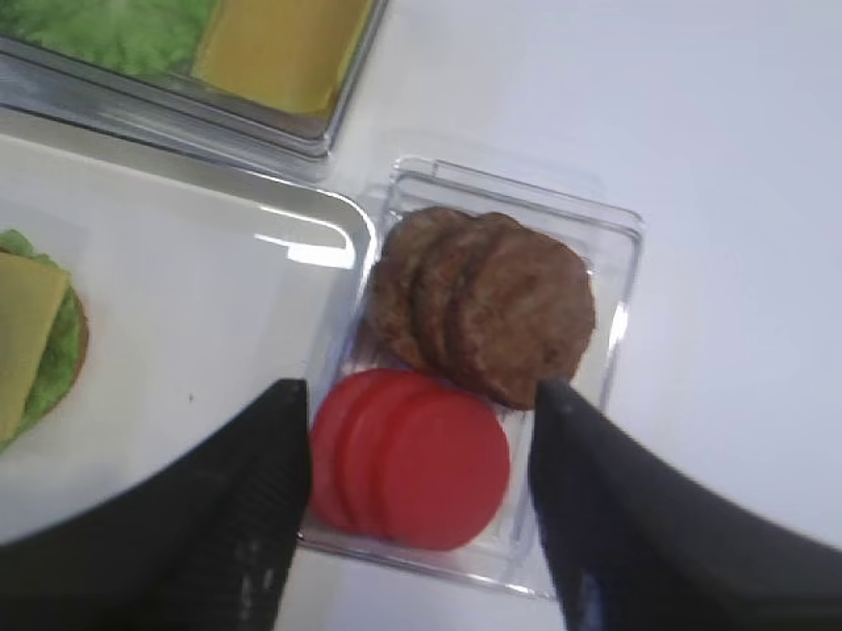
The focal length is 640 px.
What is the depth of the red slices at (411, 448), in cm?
30.1
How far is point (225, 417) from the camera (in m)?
0.345
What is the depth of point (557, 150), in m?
0.387
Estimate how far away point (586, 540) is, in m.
0.091
